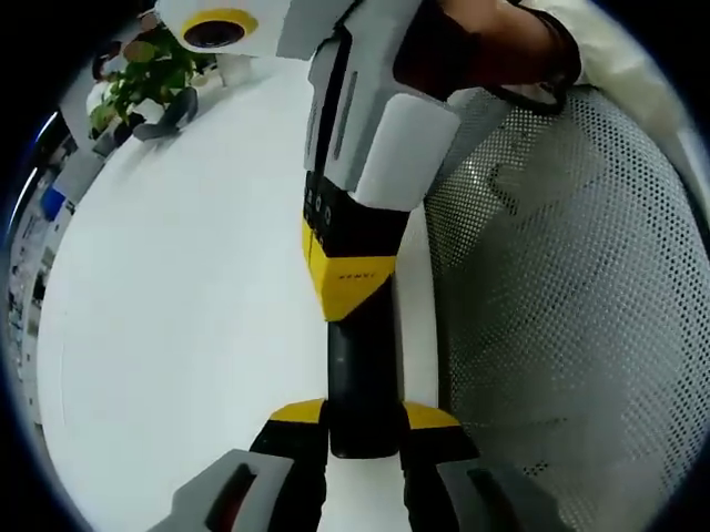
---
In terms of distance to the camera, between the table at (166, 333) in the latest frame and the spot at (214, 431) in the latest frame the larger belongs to the table at (166, 333) in the latest frame.
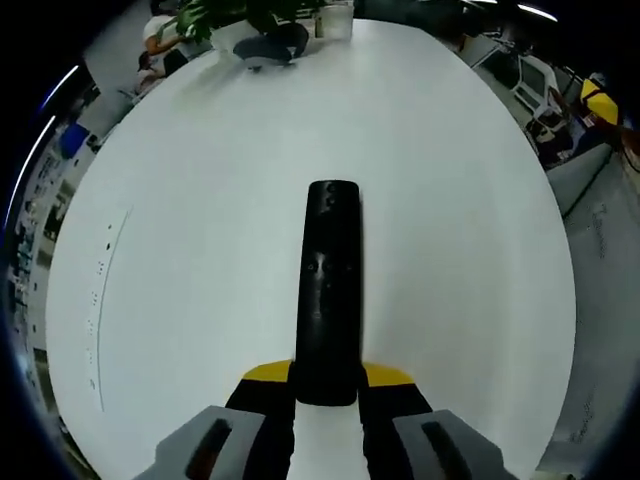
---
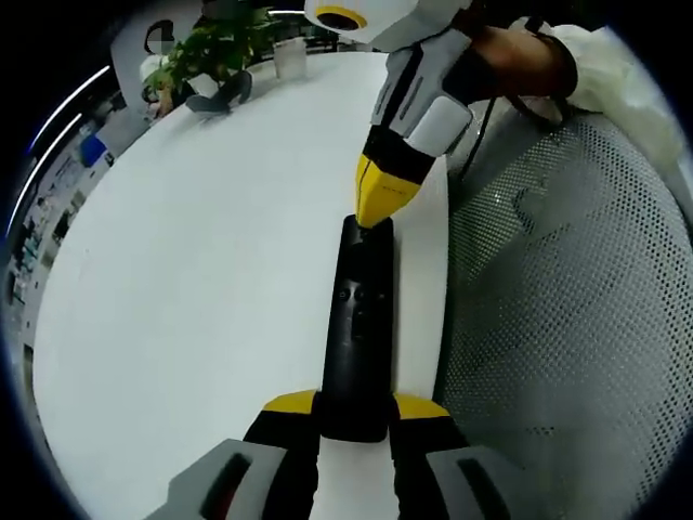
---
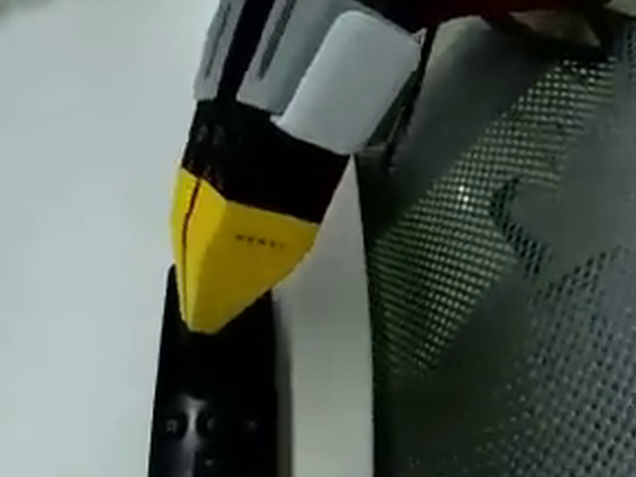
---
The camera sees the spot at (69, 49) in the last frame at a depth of 0.34m.
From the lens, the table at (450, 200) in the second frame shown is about 0.16m away.
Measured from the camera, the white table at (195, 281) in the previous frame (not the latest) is 0.16m away.
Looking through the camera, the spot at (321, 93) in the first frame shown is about 0.07m away.
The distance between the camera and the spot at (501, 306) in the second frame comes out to 0.13m.
